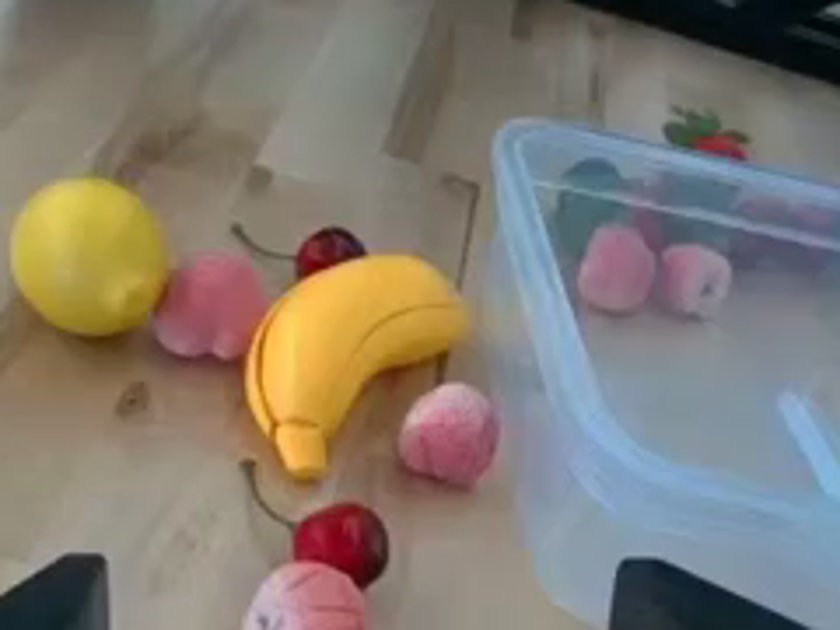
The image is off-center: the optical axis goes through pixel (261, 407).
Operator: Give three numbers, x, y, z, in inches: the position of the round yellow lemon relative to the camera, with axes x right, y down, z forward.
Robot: (-2.3, -2.3, 15.0)
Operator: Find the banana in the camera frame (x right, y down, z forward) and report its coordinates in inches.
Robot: (1.5, -1.3, 15.6)
